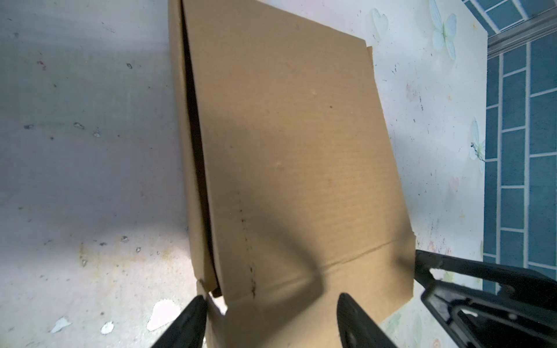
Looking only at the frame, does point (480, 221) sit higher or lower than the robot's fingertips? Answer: higher
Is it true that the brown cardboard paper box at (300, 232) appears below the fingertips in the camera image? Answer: no
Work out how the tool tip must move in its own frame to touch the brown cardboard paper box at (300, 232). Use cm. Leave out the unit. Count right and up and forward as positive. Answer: (1.7, 2.2, 2.2)
